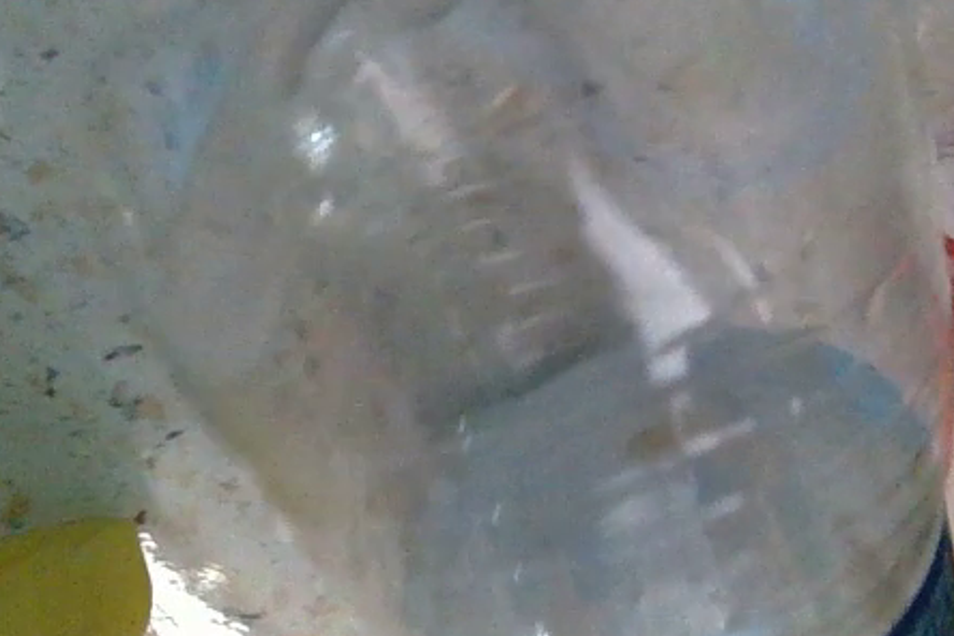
> If the end effector should aim straight at the small bottle located at x=540, y=258, what in-plane move is needed? No need to be exact.
Left 2 mm, up 25 mm.
> How far ahead, along the approach direction, is the small bottle located at x=540, y=258 from the gripper fingers? No need to be exact.
27 mm.
